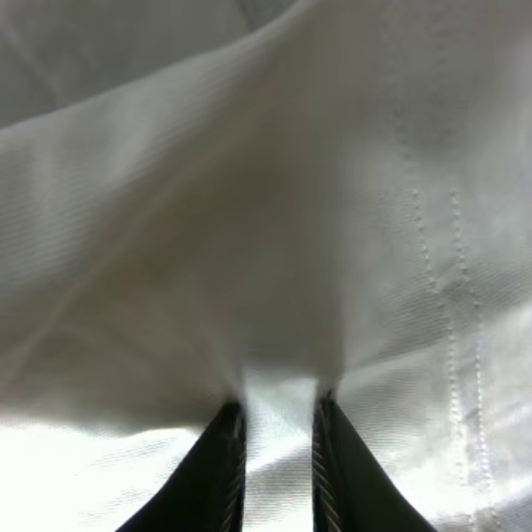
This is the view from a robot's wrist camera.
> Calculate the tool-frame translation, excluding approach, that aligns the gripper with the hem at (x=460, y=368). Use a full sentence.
In the wrist camera view, aligning the jaws with the hem at (x=460, y=368) takes a move of 0.036 metres to the right and 0.012 metres up.
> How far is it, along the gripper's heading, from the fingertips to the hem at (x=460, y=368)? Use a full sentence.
Projected onto the approach axis, the distance from the fingertips to the hem at (x=460, y=368) comes to 0.007 metres.
